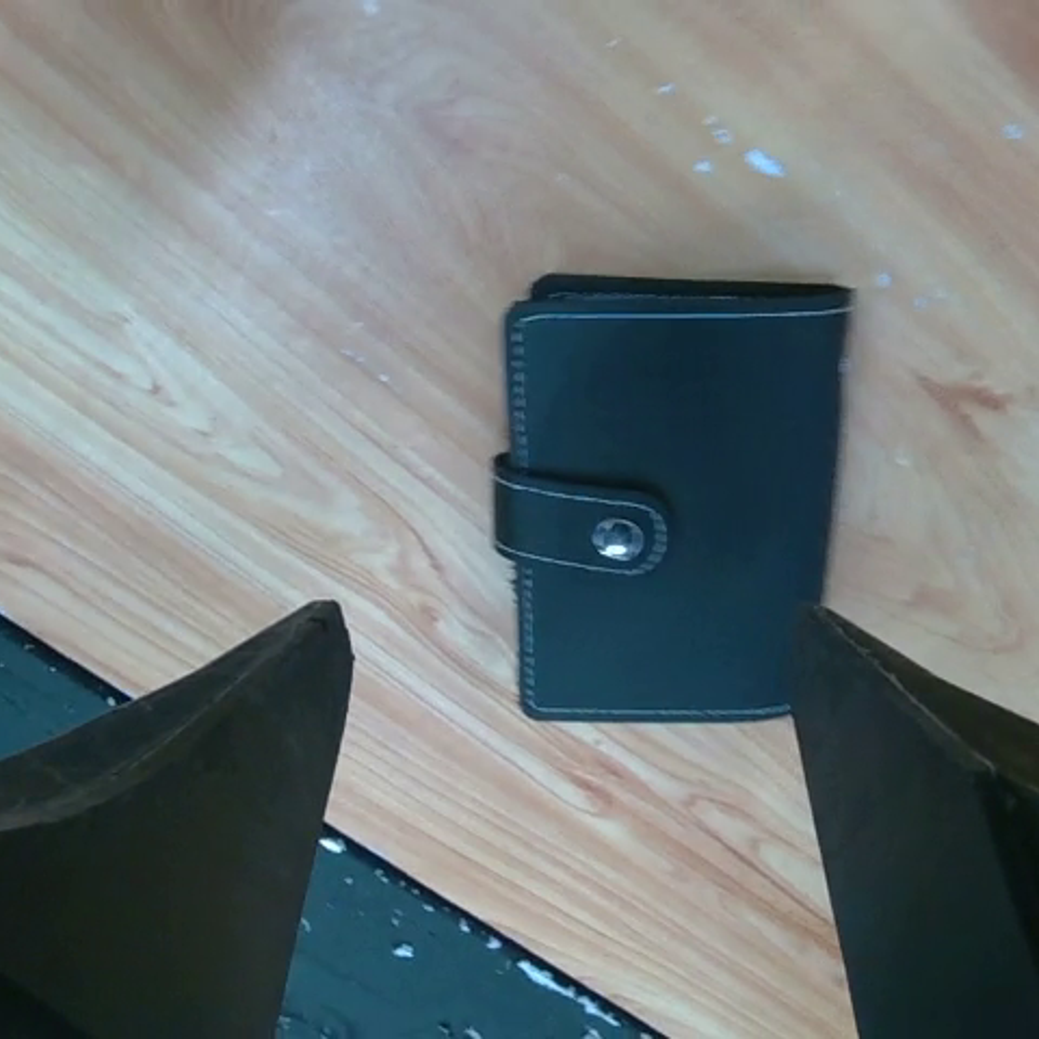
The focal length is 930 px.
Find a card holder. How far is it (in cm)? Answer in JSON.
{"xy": [676, 498], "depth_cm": 21.3}
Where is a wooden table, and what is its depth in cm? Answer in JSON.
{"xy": [96, 260], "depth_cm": 21.3}
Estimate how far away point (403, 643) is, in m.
0.247
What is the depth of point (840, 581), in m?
0.239
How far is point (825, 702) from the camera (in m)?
0.126
